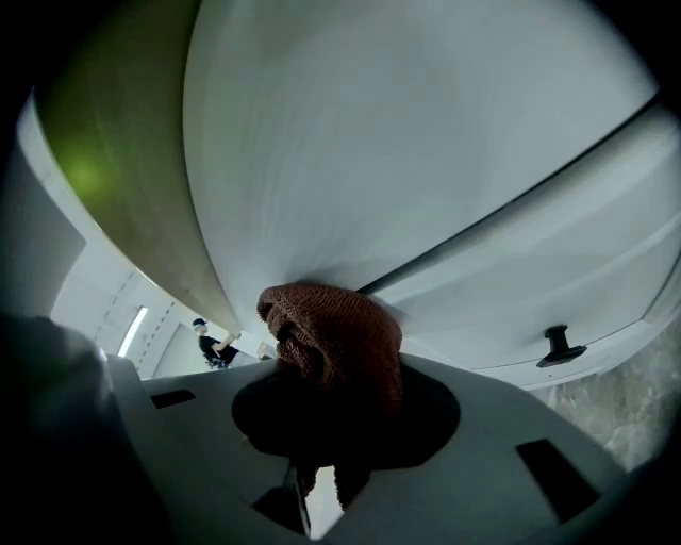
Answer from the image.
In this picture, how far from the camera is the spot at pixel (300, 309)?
Its depth is about 7.3 cm.

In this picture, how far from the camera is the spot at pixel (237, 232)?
Its depth is about 6.1 cm.

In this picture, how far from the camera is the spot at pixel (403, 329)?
Its depth is about 8.4 cm.

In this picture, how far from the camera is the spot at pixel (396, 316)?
Its depth is about 8.1 cm.

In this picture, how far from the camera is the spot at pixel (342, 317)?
Its depth is about 7.2 cm.

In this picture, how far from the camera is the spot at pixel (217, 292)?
Its depth is about 15.4 cm.

